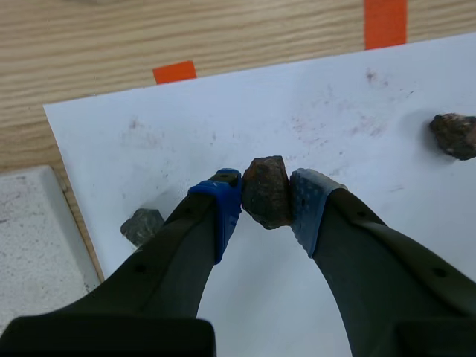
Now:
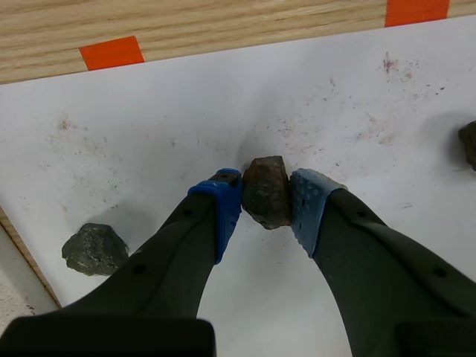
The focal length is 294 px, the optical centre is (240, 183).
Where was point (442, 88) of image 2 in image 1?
[411, 92]
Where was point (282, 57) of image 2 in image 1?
[294, 72]
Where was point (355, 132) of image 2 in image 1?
[351, 126]
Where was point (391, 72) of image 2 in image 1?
[373, 81]
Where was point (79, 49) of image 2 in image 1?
[152, 70]
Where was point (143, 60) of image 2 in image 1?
[196, 77]
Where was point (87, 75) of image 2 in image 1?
[155, 88]
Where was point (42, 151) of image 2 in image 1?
[114, 146]
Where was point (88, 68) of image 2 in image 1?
[157, 83]
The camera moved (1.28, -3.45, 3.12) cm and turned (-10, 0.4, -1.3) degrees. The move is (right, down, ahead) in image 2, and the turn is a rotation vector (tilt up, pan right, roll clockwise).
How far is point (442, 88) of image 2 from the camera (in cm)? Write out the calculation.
Same point in image 1: (411, 92)
Lens distortion: small
Without the rotation = (411, 92) rotated by (10, -0.4, 1.3) degrees = (423, 37)
Shift in y = 37 − 88 = -51 px
Pixels from centre = 37 − 183 = -146 px
Depth = (focal length × move down − pixels from centre × move ahead) / shift = (294 × (-3.45) − (-146) × 3.12) / (-51) = (-1014.3 − (-455.52)) / (-51) = -558.78 / (-51) = 11.0 cm
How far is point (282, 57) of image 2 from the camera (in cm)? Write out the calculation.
Same point in image 1: (294, 72)
Lens distortion: small
Without the rotation = (294, 72) rotated by (10, -0.4, 1.3) degrees = (300, 10)
Shift in y = 10 − 57 = -47 px
Pixels from centre = 10 − 183 = -173 px
Depth = (focal length × move down − pixels from centre × move ahead) / shift = (294 × (-3.45) − (-173) × 3.12) / (-47) = (-1014.3 − (-539.76)) / (-47) = -474.54 / (-47) = 10.1 cm
